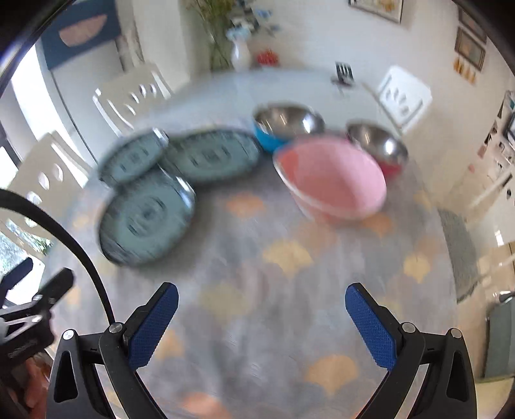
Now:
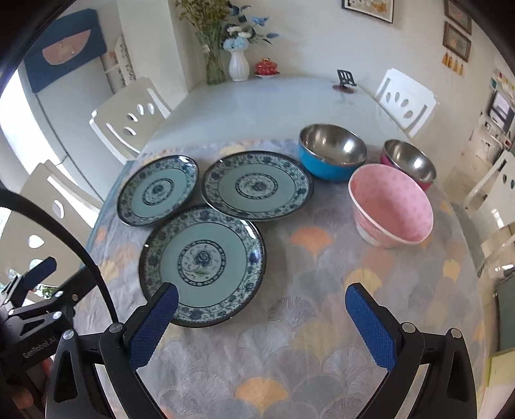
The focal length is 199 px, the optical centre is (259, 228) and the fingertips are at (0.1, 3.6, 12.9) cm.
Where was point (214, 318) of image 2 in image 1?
[142, 261]
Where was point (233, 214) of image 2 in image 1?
[180, 177]
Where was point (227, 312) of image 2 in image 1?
[152, 258]
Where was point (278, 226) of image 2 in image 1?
[217, 189]
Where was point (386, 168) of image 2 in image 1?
[339, 143]
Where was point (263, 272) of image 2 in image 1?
[188, 228]
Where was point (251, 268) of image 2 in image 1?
[180, 224]
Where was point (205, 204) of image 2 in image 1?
[161, 170]
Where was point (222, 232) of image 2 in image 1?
[169, 192]
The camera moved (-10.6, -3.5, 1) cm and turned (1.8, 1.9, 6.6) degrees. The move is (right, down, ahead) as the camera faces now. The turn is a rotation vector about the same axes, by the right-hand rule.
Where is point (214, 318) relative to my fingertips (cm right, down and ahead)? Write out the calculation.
Same point in image 1: (142, 261)
Lens distortion: too large to triangulate
Estimated depth ≈ 20.4 cm
Right of the camera ≈ -5.0 cm
Down from the camera ≈ 10.2 cm
Offset = (right, down, depth) - fingertips = (-5.0, 10.2, 20.4) - (0.1, 3.6, 12.9) = (-5.1, 6.6, 7.5) cm
Is that point where the fingertips would close? no
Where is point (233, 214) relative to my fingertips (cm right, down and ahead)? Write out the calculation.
Same point in image 1: (180, 177)
Lens distortion: too large to triangulate
Estimated depth ≈ 27.3 cm
Right of the camera = (x - centre x) · depth / focal length = (233 - 259) · 27.3 / 199 = -3.6 cm
Down from the camera = (y - centre y) · depth / focal length = (214 - 228) · 27.3 / 199 = -1.9 cm
Offset = (right, down, depth) - fingertips = (-3.6, -1.9, 27.3) - (0.1, 3.6, 12.9) = (-3.7, -5.5, 14.4) cm
Is that point where the fingertips would close? no
